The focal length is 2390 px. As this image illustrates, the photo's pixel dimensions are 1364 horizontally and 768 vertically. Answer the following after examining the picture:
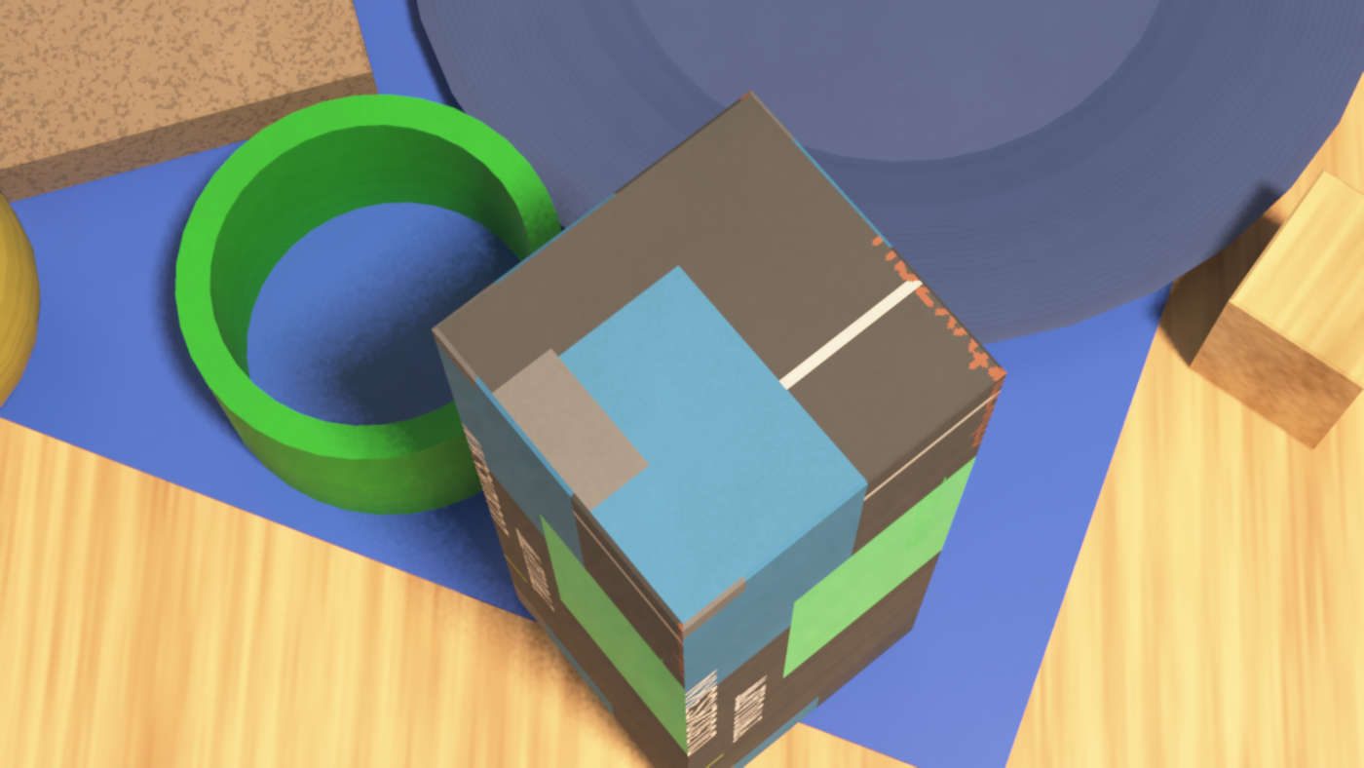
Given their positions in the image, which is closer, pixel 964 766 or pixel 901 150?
pixel 964 766

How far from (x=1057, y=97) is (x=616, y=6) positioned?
11.8 cm

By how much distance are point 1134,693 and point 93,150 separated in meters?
0.293

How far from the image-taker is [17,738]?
57.8cm

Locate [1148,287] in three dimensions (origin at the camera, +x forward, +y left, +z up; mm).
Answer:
(594, -116, 24)

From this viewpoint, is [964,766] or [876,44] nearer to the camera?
[964,766]

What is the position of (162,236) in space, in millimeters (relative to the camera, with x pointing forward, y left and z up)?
(617, 134, 38)

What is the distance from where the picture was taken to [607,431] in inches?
15.51

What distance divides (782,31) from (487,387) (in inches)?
10.15

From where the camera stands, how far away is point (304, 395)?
1.978ft

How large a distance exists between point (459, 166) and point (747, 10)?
0.097 m

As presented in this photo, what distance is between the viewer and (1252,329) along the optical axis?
563 mm

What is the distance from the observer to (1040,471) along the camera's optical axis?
1.951ft

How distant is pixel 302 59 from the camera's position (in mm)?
609

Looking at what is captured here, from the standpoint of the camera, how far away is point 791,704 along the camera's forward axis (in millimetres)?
540

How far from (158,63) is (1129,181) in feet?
0.819

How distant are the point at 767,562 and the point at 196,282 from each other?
0.731 ft

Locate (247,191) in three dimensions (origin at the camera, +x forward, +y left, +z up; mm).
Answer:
(572, 104, 46)

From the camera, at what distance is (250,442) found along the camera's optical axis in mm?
576

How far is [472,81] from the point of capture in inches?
24.18
